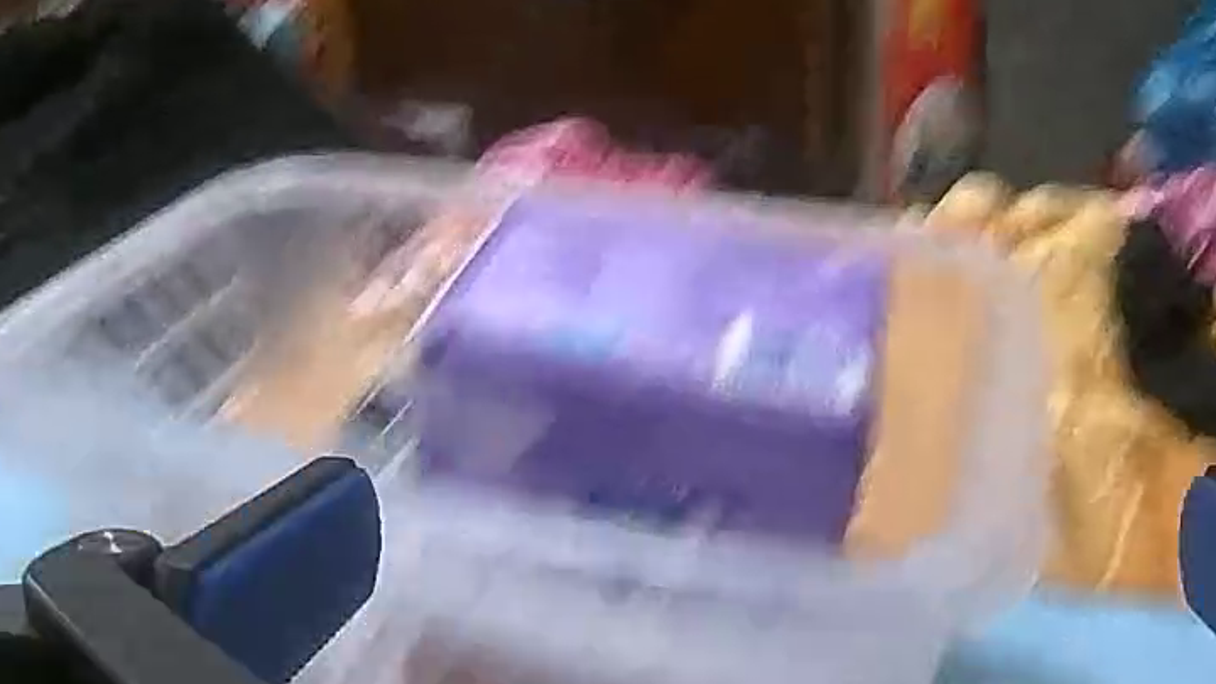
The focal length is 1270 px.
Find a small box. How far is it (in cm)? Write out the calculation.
Location: (681, 374)
Edge pixels: (422, 328), (873, 404)
Span in pixels = √((873 − 422)² + (404 − 328)²) = 457 px
Actual span ≈ 11.4 cm
Depth = focal length × actual span / span in pixels = 1270 × 11.4 / 457 = 31.7 cm
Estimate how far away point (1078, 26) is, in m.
2.649
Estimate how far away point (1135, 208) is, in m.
1.297
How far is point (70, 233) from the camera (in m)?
1.063
